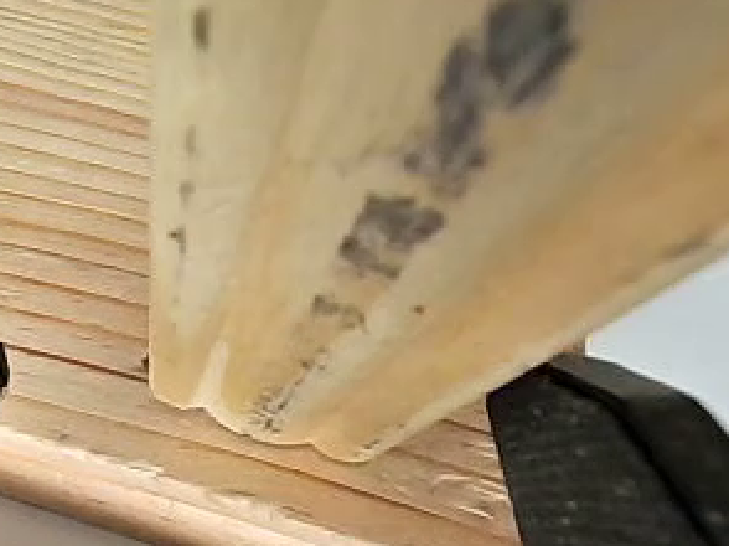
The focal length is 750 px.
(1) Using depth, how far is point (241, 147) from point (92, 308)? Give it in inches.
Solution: 2.7 inches
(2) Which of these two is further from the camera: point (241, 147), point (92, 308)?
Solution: point (92, 308)
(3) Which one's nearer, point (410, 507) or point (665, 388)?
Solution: point (665, 388)
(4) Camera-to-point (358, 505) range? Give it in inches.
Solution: 4.4 inches
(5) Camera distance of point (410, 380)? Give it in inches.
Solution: 3.6 inches
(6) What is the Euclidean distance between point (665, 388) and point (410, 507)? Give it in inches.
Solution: 1.8 inches
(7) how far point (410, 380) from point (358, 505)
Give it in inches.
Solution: 1.1 inches
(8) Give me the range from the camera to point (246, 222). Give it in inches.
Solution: 2.9 inches
